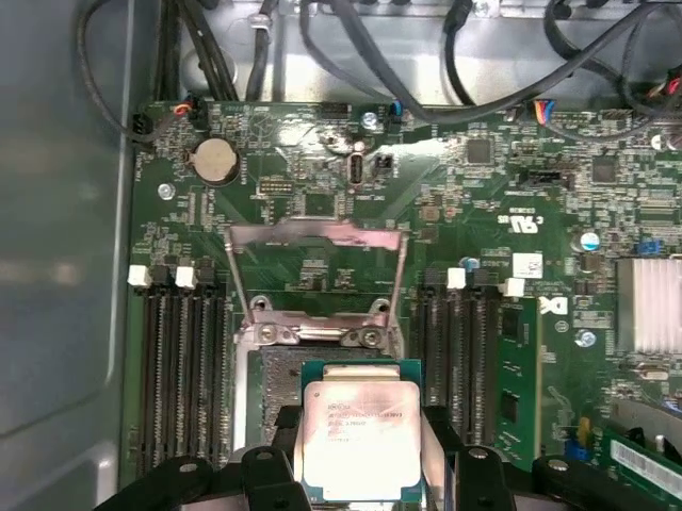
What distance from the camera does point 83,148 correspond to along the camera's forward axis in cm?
16.5

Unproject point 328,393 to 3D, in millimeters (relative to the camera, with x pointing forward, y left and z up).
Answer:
(155, 4, -49)

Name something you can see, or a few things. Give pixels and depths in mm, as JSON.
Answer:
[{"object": "cpu cover", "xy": [366, 236], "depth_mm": 194}, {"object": "finned heatsink", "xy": [650, 303], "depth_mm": 183}]

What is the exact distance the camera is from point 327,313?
0.633 feet

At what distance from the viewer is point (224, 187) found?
0.20m

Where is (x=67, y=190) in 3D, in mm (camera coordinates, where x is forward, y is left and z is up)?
(156, 101, 26)

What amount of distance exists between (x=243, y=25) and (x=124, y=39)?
61 millimetres

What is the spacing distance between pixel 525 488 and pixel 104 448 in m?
0.17

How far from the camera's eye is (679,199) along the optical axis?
0.636ft

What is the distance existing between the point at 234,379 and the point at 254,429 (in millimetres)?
24

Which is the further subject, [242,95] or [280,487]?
[242,95]

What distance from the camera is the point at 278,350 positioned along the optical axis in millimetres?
187

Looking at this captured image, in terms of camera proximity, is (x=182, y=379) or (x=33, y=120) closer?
(x=33, y=120)

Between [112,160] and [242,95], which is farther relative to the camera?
[242,95]

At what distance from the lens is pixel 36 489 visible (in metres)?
0.14

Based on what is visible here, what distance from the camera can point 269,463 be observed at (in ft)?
0.35

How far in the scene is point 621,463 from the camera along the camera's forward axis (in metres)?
0.15

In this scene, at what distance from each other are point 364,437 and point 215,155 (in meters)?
0.14
